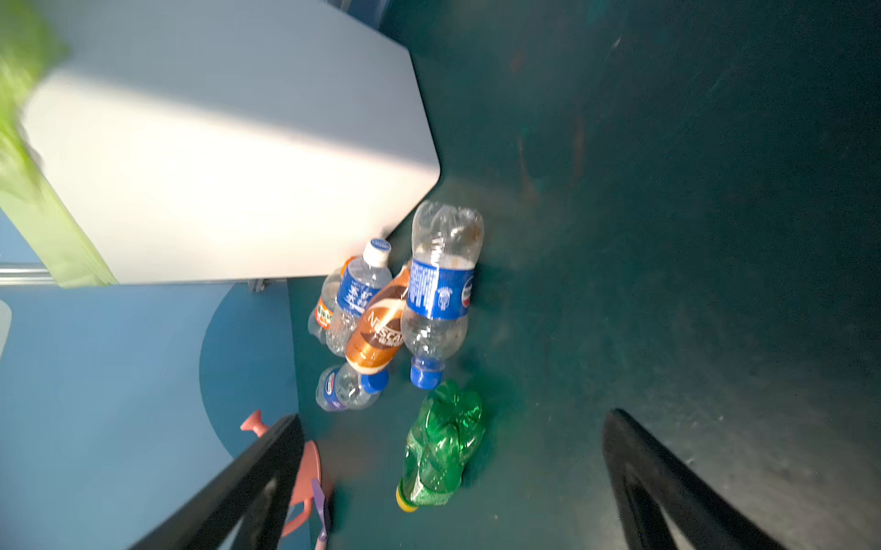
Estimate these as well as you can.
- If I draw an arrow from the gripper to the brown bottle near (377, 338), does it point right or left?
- Left
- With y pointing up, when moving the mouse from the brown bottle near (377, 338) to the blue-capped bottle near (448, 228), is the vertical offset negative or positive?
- Positive
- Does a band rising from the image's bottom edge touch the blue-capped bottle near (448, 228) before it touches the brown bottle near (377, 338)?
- No
